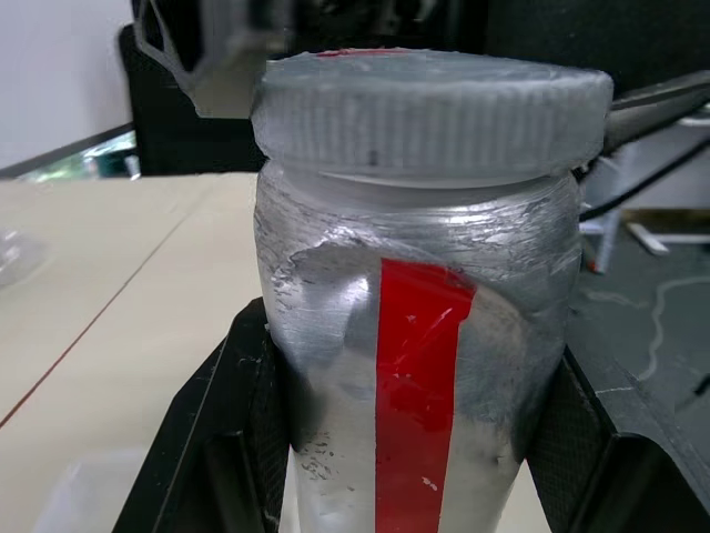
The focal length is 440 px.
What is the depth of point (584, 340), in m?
0.070
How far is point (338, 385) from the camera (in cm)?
6.4
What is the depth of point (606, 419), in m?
0.059
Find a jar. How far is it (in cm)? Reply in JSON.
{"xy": [416, 365], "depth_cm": 5.9}
